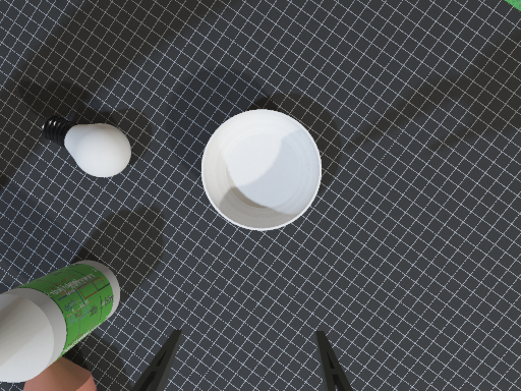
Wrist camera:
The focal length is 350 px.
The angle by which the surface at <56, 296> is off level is 90°.
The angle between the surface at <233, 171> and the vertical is 90°.
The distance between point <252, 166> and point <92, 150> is 14.8 centimetres.
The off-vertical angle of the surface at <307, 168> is 40°.
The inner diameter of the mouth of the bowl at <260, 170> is 10.5 centimetres.
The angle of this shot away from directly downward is 5°.
